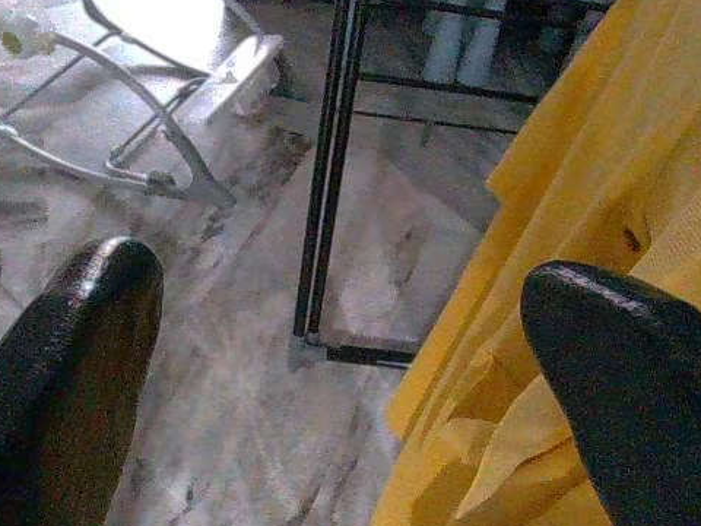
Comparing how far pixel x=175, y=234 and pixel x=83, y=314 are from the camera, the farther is pixel x=175, y=234.
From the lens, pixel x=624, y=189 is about 0.26 m away.
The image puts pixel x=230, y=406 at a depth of 0.83 m.
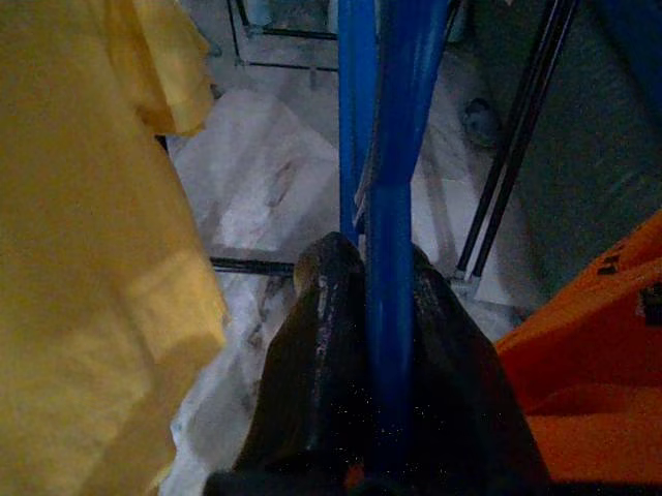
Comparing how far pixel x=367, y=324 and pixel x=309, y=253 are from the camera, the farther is pixel x=309, y=253.
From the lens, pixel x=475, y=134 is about 1.02 m away.
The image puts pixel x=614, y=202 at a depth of 0.59 m.
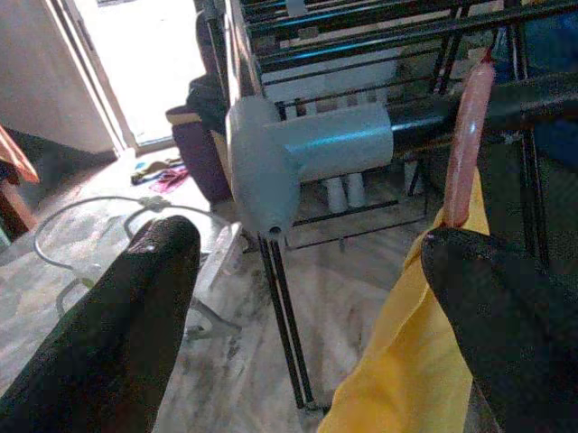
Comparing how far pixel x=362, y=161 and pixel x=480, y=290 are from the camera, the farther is pixel x=362, y=161.
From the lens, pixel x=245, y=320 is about 1.08 m away.
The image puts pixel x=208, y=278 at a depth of 1.02 m.
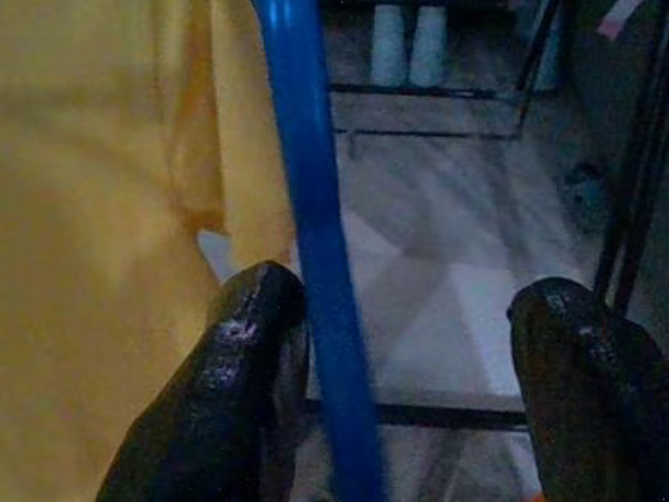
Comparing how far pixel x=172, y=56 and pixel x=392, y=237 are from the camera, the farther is pixel x=392, y=237.
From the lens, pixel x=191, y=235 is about 0.31 m away.
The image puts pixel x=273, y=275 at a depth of 0.09 m.
